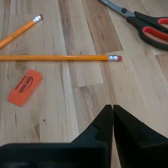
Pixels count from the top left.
| true length of the red eraser at column 24, row 87 | 0.050 meters |
